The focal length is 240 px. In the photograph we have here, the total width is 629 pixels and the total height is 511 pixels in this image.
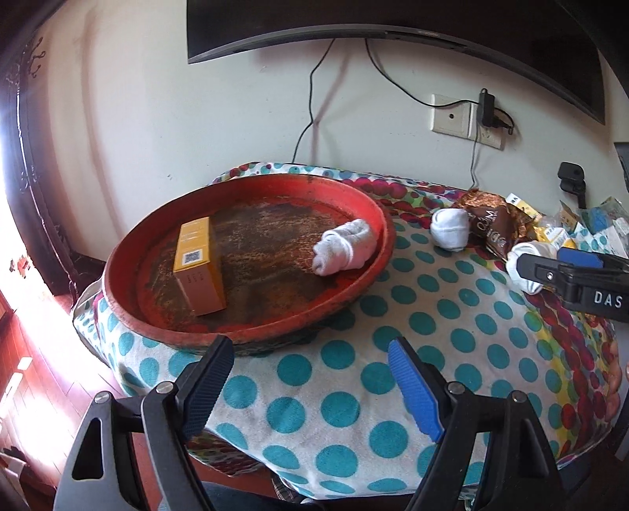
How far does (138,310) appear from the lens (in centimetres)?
18.9

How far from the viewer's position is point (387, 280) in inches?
8.69

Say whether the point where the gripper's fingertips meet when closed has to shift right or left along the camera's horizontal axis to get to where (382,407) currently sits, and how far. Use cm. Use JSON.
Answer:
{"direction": "right", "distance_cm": 4.5}

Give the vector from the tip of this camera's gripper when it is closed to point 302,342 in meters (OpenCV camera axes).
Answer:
(-0.006, 0.017, 0.040)

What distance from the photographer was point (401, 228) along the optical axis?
29.4 cm

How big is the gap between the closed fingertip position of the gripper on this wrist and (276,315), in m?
0.067

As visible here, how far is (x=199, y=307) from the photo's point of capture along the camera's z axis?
0.606 feet

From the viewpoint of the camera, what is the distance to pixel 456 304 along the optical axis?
0.191 metres

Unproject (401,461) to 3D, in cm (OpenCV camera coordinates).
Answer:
(5.2, 10.9, 9.9)

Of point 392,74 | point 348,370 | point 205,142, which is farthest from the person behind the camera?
point 205,142

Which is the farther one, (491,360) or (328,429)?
(491,360)

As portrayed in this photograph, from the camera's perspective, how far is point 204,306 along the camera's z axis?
7.31 inches

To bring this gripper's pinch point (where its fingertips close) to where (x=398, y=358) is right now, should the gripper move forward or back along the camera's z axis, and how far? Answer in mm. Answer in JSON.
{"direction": "back", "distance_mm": 29}

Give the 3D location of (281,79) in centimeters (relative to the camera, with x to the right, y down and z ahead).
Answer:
(-6.5, -42.4, 40.7)

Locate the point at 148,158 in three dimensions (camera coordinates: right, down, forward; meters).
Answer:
(-0.554, -0.382, 0.619)

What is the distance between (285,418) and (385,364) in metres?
0.076

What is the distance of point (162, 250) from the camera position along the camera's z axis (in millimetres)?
276

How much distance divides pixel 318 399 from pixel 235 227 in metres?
0.247

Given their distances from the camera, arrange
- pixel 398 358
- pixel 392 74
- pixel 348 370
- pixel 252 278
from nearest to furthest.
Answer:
pixel 398 358
pixel 348 370
pixel 252 278
pixel 392 74

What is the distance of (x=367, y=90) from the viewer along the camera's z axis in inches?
15.09

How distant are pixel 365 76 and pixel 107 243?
1.471 meters

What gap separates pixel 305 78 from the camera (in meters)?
0.396

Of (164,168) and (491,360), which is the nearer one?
(491,360)

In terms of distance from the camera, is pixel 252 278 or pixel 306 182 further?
pixel 306 182

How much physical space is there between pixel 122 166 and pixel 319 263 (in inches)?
37.83

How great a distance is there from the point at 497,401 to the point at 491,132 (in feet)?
1.778

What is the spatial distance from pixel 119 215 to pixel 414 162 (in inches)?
46.53
